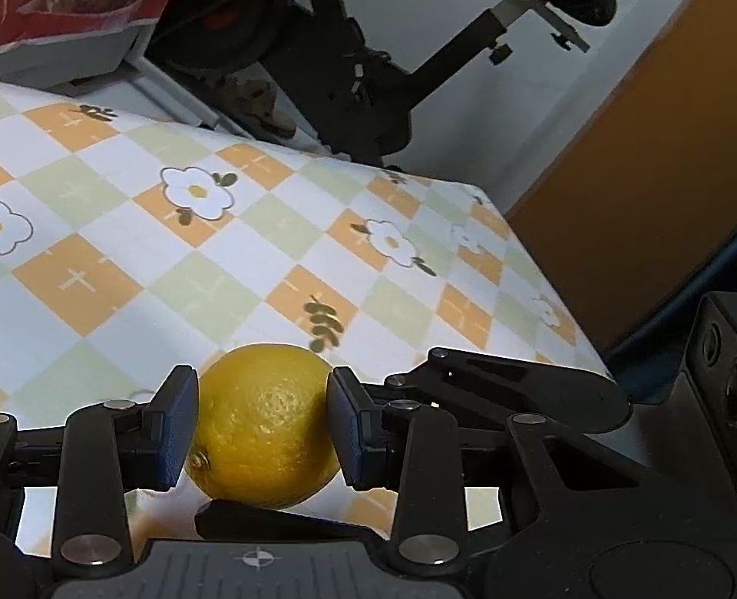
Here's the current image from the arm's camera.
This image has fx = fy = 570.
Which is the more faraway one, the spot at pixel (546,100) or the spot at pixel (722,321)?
spot at pixel (546,100)
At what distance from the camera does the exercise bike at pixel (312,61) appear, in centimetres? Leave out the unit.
123.1
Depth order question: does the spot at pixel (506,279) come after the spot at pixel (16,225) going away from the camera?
yep
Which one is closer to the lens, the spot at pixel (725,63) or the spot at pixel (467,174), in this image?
spot at pixel (725,63)
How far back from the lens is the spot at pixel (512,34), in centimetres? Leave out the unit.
131.3
